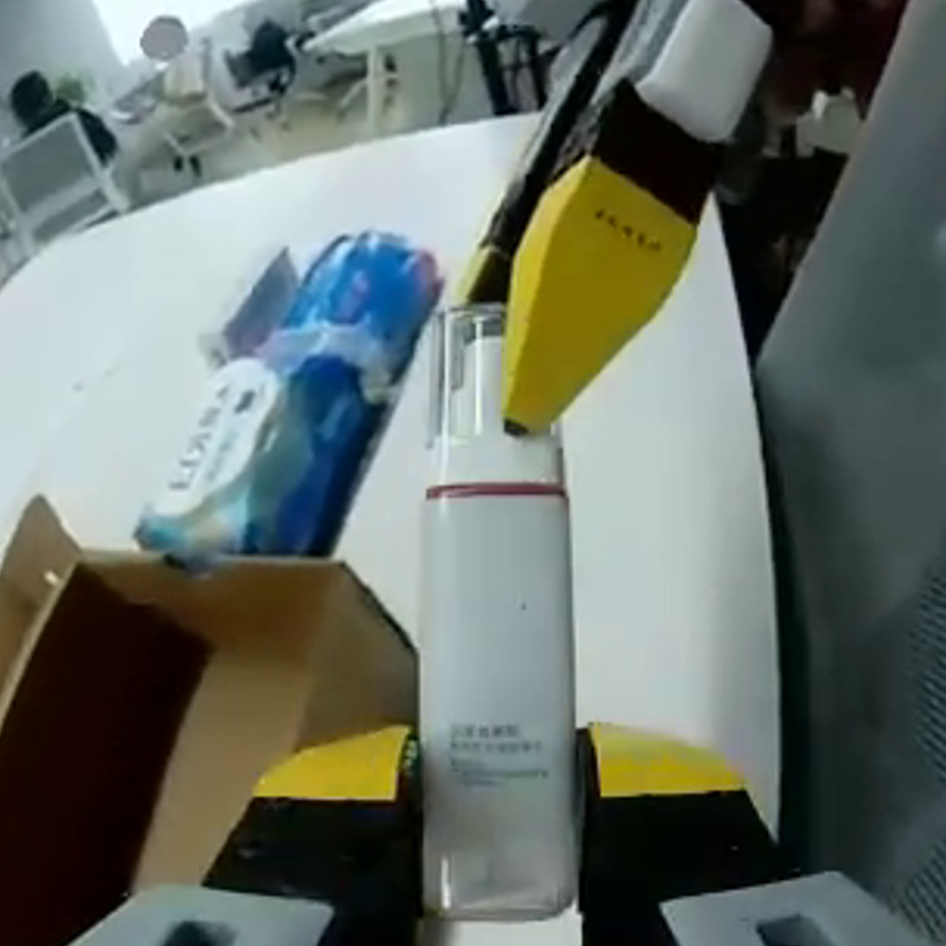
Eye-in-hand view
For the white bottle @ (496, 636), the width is 2.6 cm.
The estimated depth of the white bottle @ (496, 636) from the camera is 11.3 cm.
